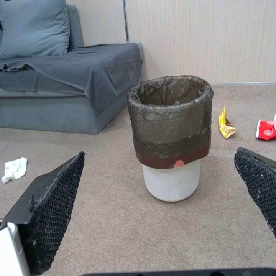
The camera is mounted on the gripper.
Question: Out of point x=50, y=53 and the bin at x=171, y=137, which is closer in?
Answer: the bin at x=171, y=137

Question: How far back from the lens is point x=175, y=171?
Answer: 55.1 centimetres

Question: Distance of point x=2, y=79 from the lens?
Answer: 101.9 centimetres

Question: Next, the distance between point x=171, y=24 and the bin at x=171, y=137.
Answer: 107.6 centimetres

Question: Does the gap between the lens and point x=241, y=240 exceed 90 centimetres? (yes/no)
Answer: no

